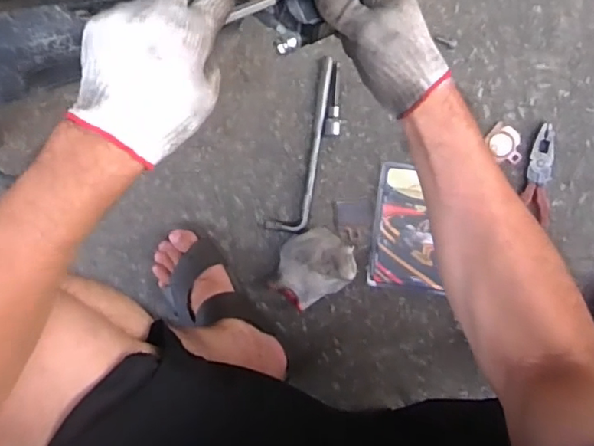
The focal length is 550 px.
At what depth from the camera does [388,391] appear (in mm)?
763

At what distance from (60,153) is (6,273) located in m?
0.08

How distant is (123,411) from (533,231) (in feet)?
1.18

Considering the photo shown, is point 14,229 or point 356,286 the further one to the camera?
point 356,286

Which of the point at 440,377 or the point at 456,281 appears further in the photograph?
the point at 440,377

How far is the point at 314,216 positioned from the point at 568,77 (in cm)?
37.5

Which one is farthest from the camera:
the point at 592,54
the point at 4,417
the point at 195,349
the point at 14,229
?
the point at 592,54

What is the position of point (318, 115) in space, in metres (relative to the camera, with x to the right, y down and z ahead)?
(0.028, -0.145, 0.735)

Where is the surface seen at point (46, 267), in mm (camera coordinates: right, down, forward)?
(-153, 27, 334)

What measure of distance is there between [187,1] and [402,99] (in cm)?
17.2

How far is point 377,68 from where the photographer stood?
0.41 meters

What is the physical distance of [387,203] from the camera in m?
0.73

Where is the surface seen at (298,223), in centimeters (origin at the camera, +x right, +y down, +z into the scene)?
(0.3, 0.1, 75.1)

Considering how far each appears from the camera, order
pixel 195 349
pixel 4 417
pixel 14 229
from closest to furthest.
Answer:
pixel 14 229, pixel 4 417, pixel 195 349

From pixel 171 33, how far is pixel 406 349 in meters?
0.56

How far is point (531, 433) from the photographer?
0.35m

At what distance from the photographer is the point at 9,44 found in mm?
416

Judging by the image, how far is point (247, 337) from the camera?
2.228 ft

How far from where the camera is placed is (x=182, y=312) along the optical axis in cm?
73.4

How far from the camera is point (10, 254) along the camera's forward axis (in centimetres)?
32.0

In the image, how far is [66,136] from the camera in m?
0.34

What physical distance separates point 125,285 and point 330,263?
1.020 feet

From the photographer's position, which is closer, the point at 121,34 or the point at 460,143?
the point at 121,34
